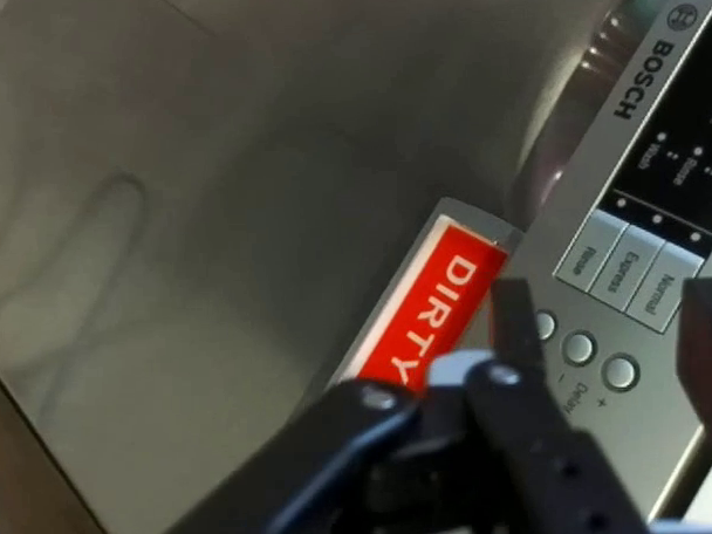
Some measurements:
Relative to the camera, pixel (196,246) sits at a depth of 483 millimeters.
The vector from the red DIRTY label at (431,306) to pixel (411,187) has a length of 71 millimeters.
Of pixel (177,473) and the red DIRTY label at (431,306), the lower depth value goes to the red DIRTY label at (431,306).
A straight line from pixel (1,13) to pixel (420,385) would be 601 millimeters long.
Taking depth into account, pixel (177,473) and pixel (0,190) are 315 millimeters apart.
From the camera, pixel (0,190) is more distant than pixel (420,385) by 303 millimeters.
